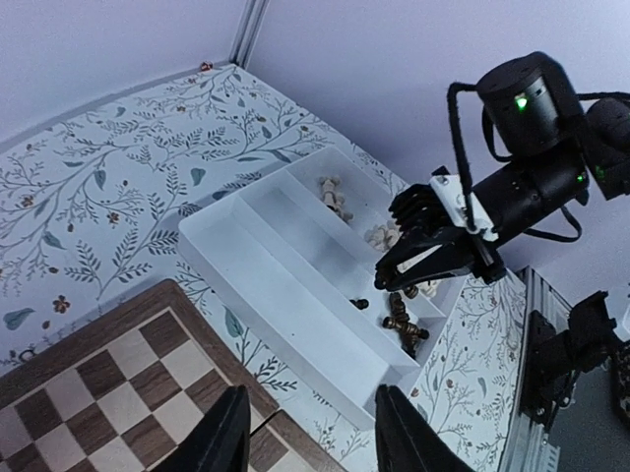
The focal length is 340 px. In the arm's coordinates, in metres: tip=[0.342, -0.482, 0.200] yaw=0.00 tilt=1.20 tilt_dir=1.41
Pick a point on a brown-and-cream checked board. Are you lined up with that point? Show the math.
Brown-and-cream checked board: pixel (116, 393)
Going straight down, the gripper lands at: (222, 441)
Gap right in the image ≈ -0.086 m
Gap up in the image ≈ 0.017 m
Image right, in the arm's axes = (cos(yaw), sin(yaw)) = (cos(0.00), sin(0.00)) = (1.000, 0.000)
Image up, in the arm's axes = (-sin(yaw), cos(yaw)) = (0.000, 1.000)
Move = gap right × image right + gap up × image up = -0.086 × (1.000, 0.000) + 0.017 × (0.000, 1.000) = (-0.086, 0.017) m
Target = tip + move = (0.342, -0.482) + (-0.086, 0.017) = (0.256, -0.465) m
Distance to move = √((-0.086)² + 0.017²) = 0.088 m
Lined up (within 0.02 m)? 0.088 ≥ 0.02, so no
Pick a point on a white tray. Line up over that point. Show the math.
White tray: pixel (281, 260)
Going straight down, the gripper lands at: (222, 441)
Gap right in the image ≈ 0.036 m
Gap up in the image ≈ 0.186 m
Image right, in the arm's axes = (cos(yaw), sin(yaw)) = (cos(0.00), sin(0.00)) = (1.000, 0.000)
Image up, in the arm's axes = (-sin(yaw), cos(yaw)) = (0.000, 1.000)
Move = gap right × image right + gap up × image up = 0.036 × (1.000, 0.000) + 0.186 × (0.000, 1.000) = (0.036, 0.186) m
Target = tip + move = (0.342, -0.482) + (0.036, 0.186) = (0.378, -0.296) m
Distance to move = √(0.036² + 0.186²) = 0.189 m
Lined up to begin with (within 0.02 m)? 0.189 ≥ 0.02, so no
